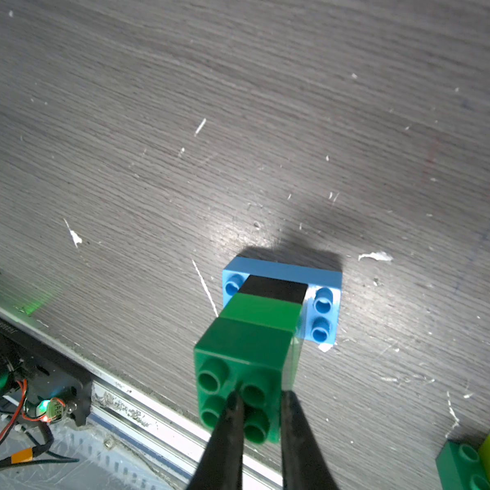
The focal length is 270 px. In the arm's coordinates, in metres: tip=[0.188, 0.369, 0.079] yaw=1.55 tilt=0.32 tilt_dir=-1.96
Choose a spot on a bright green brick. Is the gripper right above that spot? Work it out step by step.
Bright green brick: at (275, 313)
Going straight down, the gripper lands at: (269, 403)
Offset right in the image ≈ -0.005 m, after correcting for the viewing angle (in raw pixels, the point is right of the landing spot)
Offset up in the image ≈ 0.018 m
Image right, in the arm's axes = (cos(yaw), sin(yaw)) = (cos(1.55), sin(1.55)) = (0.021, 1.000)
Image up, in the arm's axes = (-sin(yaw), cos(yaw)) = (-1.000, 0.021)
Move = offset right · image right + offset up · image up = -0.005 · (0.021, 1.000) + 0.018 · (-1.000, 0.021) = (-0.018, -0.005) m
Goal = tip + move = (0.188, 0.369) + (-0.018, -0.005) = (0.170, 0.364) m
Length of the move = √((-0.018)² + (-0.005)²) = 0.019 m
Lined up (within 0.02 m)? 0.019 < 0.02, so yes
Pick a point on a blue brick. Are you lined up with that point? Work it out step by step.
Blue brick: at (324, 281)
Going straight down, the gripper lands at: (269, 403)
Offset right in the image ≈ 0.011 m
Offset up in the image ≈ 0.017 m
Image right, in the arm's axes = (cos(yaw), sin(yaw)) = (cos(1.55), sin(1.55)) = (0.021, 1.000)
Image up, in the arm's axes = (-sin(yaw), cos(yaw)) = (-1.000, 0.021)
Move = offset right · image right + offset up · image up = 0.011 · (0.021, 1.000) + 0.017 · (-1.000, 0.021) = (-0.017, 0.011) m
Goal = tip + move = (0.188, 0.369) + (-0.017, 0.011) = (0.171, 0.380) m
Length of the move = √((-0.017)² + 0.011²) = 0.02025 m
Lined up (within 0.02 m)? 0.02025 ≥ 0.02, so no
